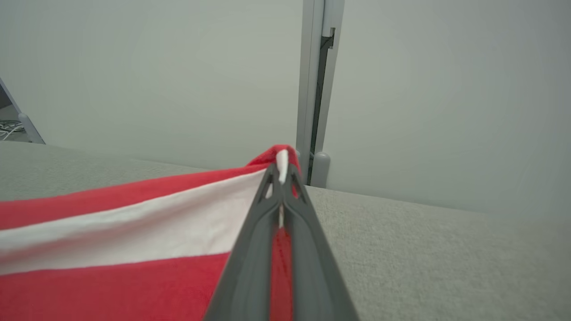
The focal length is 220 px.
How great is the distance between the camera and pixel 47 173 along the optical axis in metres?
0.26

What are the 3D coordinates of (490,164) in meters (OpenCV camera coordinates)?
(0.434, 0.016, 0.442)

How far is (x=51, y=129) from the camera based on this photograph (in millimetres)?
735

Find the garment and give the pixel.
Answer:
[124, 223]

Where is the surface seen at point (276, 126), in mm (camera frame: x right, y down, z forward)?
(-17, -71, 510)

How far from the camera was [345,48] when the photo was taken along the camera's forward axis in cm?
40.2

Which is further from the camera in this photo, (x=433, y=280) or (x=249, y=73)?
(x=249, y=73)

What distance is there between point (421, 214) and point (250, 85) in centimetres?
39.2

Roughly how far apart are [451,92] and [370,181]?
0.25 meters

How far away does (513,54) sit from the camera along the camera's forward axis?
340 millimetres

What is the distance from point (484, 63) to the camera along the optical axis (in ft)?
1.18

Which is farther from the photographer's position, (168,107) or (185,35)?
(168,107)

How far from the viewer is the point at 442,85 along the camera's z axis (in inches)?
15.49

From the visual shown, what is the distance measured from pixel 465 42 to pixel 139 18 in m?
0.62

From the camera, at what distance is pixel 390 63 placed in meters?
0.40

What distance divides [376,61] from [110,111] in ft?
2.28

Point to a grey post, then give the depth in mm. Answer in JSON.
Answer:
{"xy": [311, 89], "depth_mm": 454}

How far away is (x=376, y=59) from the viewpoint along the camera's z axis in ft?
1.31
